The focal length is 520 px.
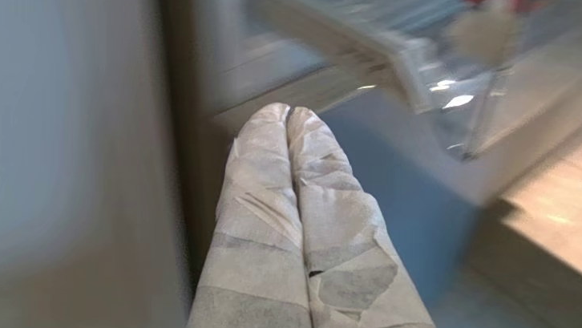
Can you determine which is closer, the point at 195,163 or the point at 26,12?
the point at 26,12

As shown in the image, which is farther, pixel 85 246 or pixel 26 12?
pixel 85 246

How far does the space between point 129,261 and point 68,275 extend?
6.9cm

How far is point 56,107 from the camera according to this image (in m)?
0.41

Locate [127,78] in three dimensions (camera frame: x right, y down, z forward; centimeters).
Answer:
(-14.0, -7.3, 43.4)

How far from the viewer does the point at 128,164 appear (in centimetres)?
48.6

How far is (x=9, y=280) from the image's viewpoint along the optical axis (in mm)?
468

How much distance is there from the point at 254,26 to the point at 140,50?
0.11 m

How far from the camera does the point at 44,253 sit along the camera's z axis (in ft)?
1.59

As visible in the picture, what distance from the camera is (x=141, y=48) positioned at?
1.410 ft

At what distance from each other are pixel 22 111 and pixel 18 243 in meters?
0.13

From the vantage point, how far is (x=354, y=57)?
1.374 feet

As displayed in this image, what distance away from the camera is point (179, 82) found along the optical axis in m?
0.48

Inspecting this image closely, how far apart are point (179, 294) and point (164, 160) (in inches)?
8.33

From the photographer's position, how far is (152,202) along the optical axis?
0.54m

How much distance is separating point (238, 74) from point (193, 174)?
0.397ft

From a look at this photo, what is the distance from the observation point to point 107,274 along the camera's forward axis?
556 mm

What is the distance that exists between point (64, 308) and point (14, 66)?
27.6 centimetres

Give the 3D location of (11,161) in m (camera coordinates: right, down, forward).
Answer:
(-0.239, -0.002, 0.426)

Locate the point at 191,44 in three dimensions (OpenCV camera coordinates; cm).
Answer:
(-8.6, -10.3, 44.4)
